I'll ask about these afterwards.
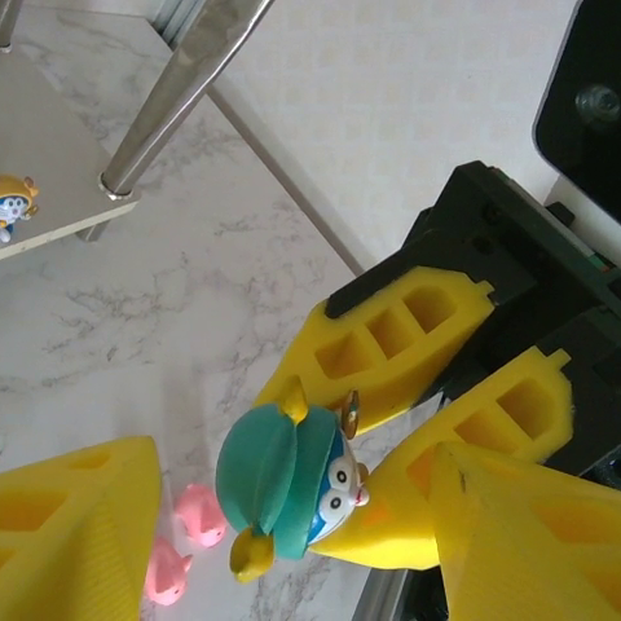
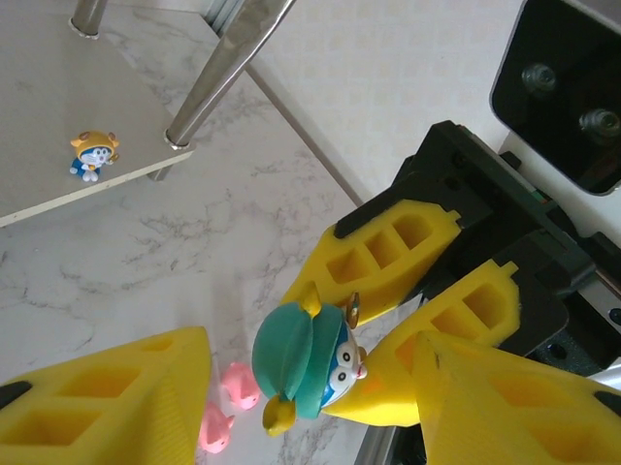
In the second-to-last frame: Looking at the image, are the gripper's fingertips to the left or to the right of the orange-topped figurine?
right
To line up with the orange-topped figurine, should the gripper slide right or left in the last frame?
left
